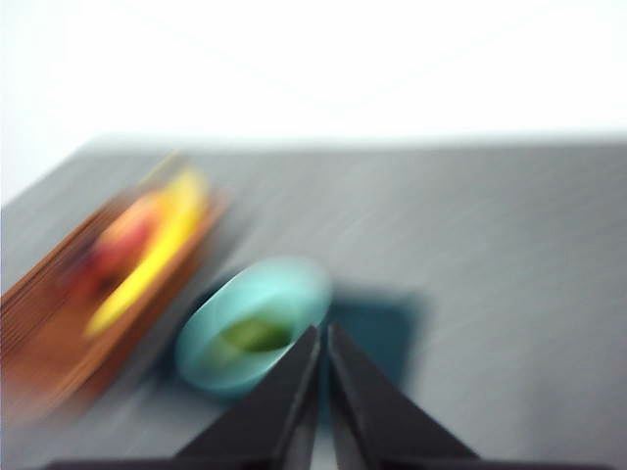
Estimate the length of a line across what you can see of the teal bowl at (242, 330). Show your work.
Physical size: about 19.6 cm
Edges: (189, 382), (313, 263)
Size in pixels = sqrt((313 - 189)^2 + (382 - 263)^2) = 172 px
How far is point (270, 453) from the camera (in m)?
0.067
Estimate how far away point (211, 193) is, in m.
0.728
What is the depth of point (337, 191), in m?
0.671
